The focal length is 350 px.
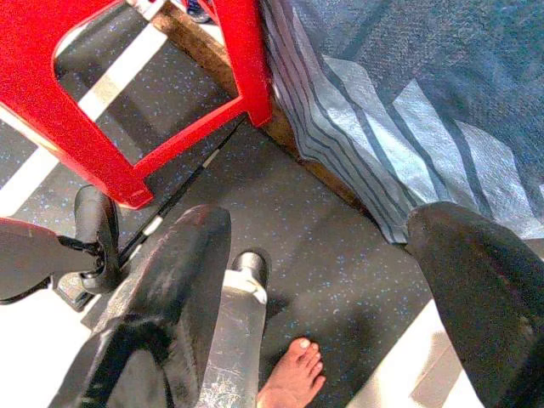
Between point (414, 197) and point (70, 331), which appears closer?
point (414, 197)

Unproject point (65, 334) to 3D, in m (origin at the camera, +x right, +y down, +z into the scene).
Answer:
(-0.372, 0.246, 0.614)

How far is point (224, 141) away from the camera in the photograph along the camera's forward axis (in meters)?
0.631

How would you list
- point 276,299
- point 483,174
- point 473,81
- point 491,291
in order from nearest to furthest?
point 491,291, point 473,81, point 483,174, point 276,299

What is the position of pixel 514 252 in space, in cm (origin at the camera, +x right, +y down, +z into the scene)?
(4.8, 1.1, 6.7)

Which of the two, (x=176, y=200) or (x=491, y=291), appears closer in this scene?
(x=491, y=291)

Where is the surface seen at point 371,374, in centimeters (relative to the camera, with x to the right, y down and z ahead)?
(18.1, 31.4, 60.4)

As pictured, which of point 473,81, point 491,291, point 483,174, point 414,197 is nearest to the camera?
point 491,291

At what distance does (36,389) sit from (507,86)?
31.96 inches

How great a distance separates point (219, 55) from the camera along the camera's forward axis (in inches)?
25.97

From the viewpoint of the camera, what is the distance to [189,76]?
66.4 cm

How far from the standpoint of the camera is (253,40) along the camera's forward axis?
0.437m

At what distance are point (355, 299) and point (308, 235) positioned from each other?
145mm

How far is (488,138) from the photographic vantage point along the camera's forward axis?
0.253 metres

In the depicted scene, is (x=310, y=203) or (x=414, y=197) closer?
(x=414, y=197)

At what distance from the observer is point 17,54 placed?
0.279 meters

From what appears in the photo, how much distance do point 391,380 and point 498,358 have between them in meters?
0.625

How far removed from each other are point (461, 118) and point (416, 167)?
93mm

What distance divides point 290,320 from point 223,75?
1.577 feet

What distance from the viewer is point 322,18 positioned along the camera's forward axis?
0.903 feet

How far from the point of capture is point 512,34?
7.34 inches

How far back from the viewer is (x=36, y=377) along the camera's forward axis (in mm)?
613

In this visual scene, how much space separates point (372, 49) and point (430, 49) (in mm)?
48
